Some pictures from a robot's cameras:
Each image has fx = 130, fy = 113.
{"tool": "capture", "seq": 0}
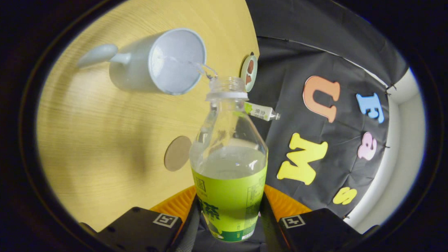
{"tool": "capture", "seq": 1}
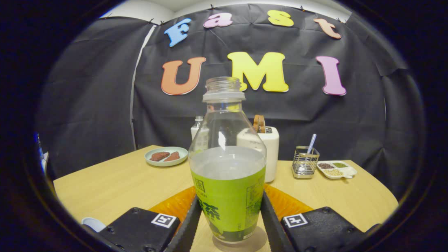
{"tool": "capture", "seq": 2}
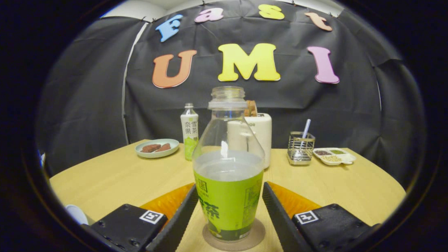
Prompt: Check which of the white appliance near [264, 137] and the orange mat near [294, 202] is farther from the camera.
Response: the white appliance

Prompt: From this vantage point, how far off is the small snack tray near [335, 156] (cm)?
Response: approximately 33.2 centimeters

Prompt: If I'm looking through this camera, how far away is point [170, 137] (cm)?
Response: approximately 72.6 centimeters

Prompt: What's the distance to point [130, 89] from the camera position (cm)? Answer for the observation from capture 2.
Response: approximately 73.0 centimeters

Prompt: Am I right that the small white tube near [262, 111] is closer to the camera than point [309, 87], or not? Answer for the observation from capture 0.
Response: yes

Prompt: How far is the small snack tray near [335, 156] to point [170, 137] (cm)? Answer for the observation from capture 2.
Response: approximately 81.5 centimeters

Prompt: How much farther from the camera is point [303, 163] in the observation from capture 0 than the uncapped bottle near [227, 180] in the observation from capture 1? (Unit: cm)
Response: 60.2 centimeters

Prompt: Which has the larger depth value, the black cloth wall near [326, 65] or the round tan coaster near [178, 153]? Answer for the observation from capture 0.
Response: the black cloth wall

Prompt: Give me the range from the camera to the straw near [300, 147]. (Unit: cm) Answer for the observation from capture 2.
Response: approximately 34.1 centimeters

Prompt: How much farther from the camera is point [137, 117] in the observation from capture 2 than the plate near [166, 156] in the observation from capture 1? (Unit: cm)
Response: 19.2 centimeters

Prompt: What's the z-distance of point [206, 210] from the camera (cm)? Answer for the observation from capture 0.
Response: approximately 10.0 centimeters

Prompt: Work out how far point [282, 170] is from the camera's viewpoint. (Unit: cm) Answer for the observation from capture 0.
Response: approximately 73.4 centimeters

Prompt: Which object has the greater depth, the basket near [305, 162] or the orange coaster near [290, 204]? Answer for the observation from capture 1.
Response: the basket

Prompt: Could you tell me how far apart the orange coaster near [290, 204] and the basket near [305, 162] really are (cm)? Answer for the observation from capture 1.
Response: approximately 32.4 centimeters

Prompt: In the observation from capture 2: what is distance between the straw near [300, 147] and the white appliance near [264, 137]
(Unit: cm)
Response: approximately 13.4 centimeters

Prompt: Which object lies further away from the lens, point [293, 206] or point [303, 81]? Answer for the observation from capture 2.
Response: point [303, 81]

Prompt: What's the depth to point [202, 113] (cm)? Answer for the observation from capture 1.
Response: approximately 69.9 centimeters

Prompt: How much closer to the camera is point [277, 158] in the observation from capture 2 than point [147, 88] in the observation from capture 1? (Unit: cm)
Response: 35.5 centimeters

